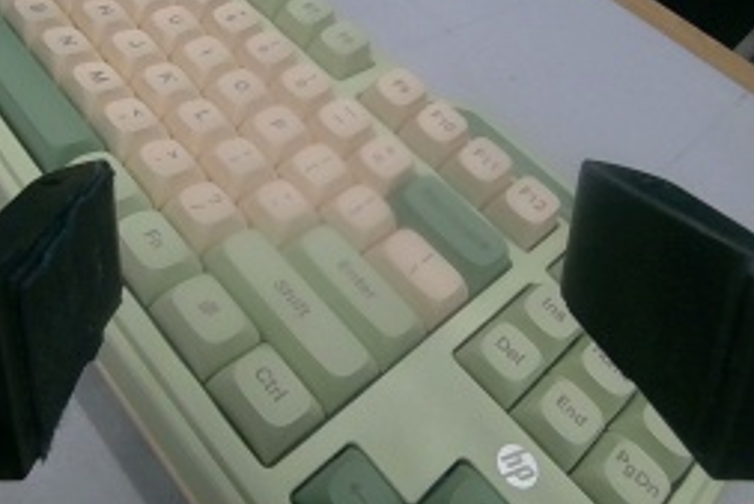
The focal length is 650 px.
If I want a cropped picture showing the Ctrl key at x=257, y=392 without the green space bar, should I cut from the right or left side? left
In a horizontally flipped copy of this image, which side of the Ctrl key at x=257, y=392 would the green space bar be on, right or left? right
